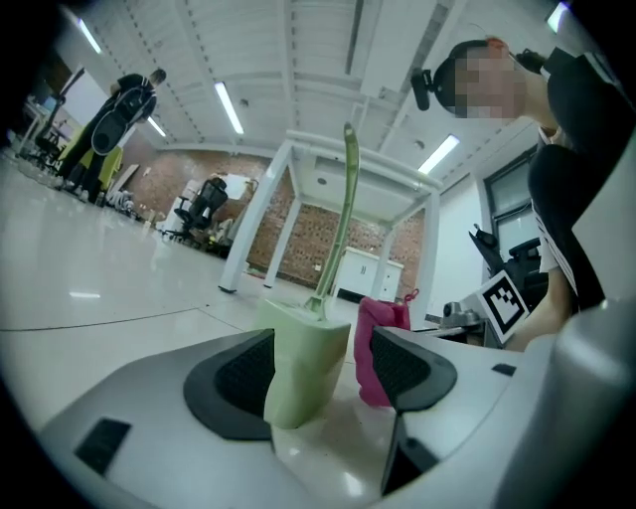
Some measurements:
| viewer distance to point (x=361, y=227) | 2.93 m. |
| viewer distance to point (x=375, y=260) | 2.33 m. |
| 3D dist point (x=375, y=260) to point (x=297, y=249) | 1.38 m. |
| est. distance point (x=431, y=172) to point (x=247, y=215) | 3.69 m. |
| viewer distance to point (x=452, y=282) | 2.00 m. |
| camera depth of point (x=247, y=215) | 0.53 m. |
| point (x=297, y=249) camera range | 2.75 m. |
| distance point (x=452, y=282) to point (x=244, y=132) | 5.39 m. |
